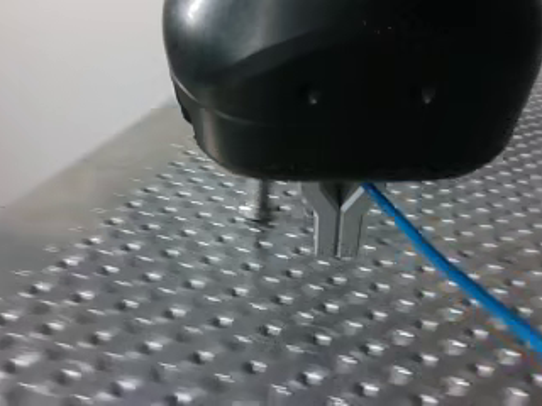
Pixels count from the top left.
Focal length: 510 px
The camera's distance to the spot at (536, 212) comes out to 293 millimeters.
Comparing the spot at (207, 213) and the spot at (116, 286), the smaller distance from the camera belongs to the spot at (116, 286).
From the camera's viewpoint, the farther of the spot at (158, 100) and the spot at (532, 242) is the spot at (158, 100).
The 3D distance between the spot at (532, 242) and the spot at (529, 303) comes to 55 millimeters.
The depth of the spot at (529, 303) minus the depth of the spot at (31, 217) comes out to -56 millimeters.
